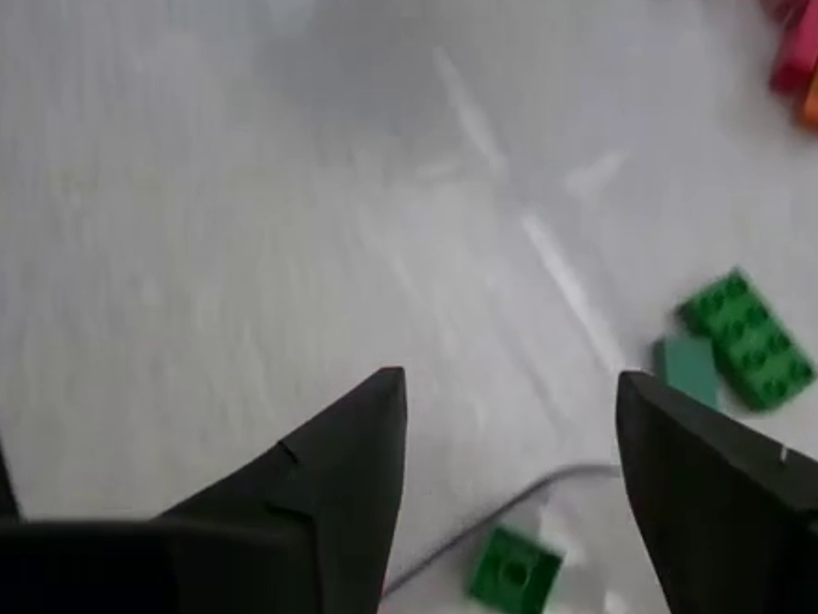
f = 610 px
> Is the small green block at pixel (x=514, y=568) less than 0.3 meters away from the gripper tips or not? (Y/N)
Y.
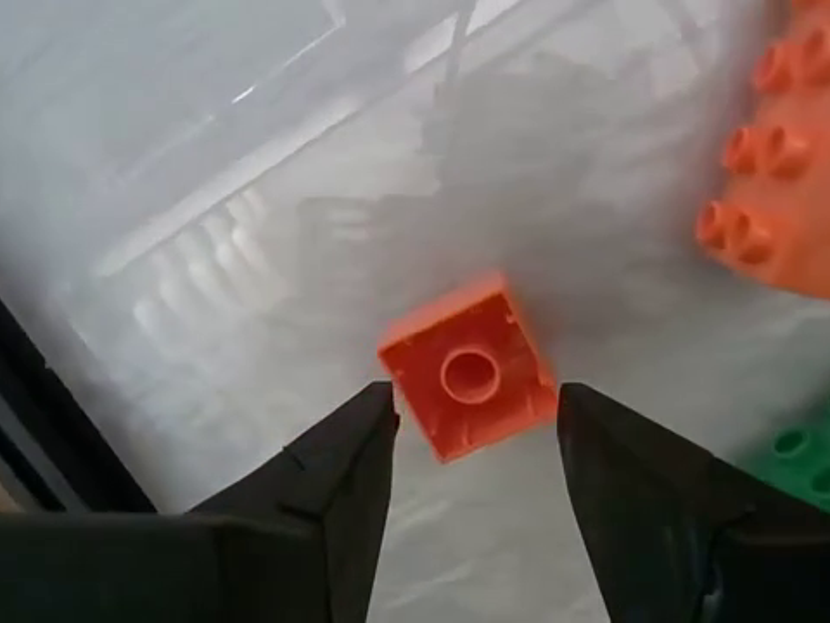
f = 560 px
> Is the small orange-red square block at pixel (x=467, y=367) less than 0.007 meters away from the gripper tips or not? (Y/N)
N.
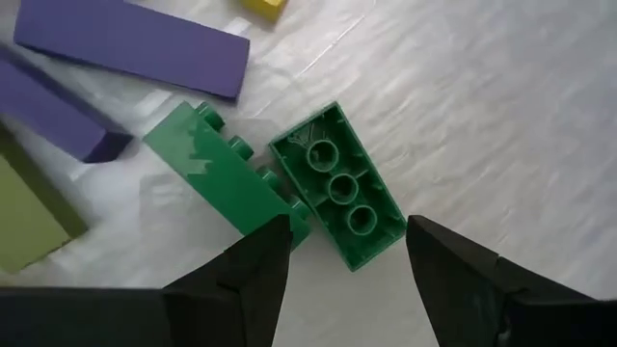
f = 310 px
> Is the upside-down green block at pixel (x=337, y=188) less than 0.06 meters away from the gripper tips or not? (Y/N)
Y.
